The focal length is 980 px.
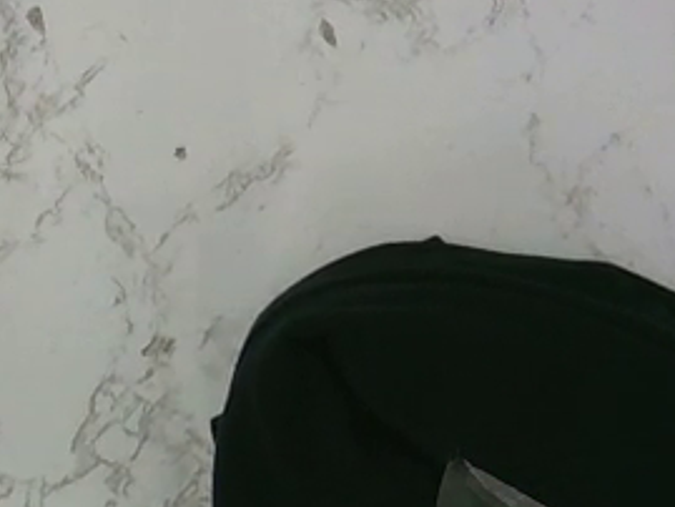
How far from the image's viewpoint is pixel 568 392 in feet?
0.99

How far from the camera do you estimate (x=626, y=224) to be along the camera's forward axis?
39.8cm

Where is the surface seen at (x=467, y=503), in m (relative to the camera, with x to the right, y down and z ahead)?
(0.018, 0.034, 0.137)

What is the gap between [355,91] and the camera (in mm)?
418

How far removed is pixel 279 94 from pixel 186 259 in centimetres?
8.1

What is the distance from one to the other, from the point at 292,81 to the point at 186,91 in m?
0.04

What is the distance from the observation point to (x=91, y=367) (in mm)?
377

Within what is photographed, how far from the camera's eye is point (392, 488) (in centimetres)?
29.4

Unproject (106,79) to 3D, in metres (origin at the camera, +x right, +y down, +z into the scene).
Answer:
(-0.099, -0.075, 0.421)

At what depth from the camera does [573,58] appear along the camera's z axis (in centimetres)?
42.2

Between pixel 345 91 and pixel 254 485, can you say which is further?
pixel 345 91

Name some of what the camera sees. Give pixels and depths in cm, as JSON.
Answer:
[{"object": "black t-shirt", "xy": [578, 430], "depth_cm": 30.4}]

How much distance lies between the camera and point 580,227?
1.305 feet

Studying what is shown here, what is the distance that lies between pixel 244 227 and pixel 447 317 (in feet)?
0.43

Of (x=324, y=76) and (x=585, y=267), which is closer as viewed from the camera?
(x=585, y=267)

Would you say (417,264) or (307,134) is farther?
(307,134)

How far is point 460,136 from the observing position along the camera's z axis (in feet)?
1.35
